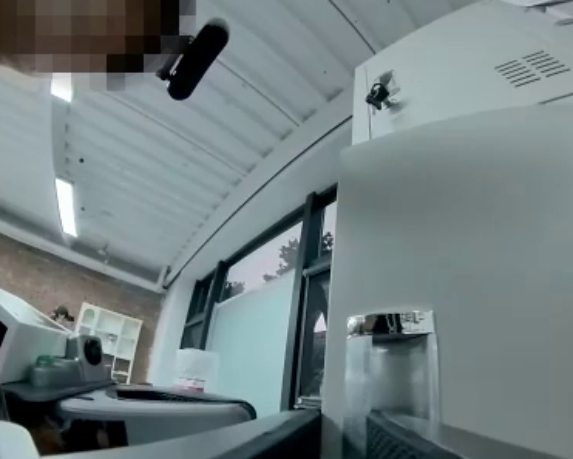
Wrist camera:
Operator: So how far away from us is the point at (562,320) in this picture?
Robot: Around 5.5 cm
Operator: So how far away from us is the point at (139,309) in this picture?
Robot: Around 361.0 cm
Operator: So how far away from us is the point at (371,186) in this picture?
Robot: Around 14.8 cm
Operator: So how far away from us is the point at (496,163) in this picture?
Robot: Around 11.1 cm
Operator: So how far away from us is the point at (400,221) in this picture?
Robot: Around 12.4 cm
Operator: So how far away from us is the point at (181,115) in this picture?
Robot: Around 184.2 cm
